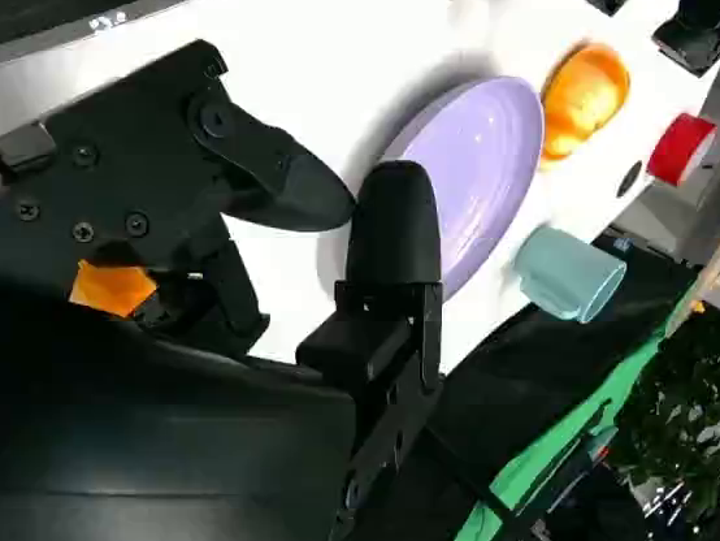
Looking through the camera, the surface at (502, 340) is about 40.2 in away.
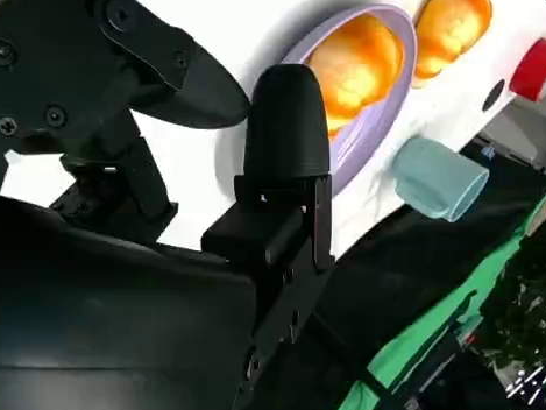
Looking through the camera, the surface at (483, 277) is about 43.8 in away.
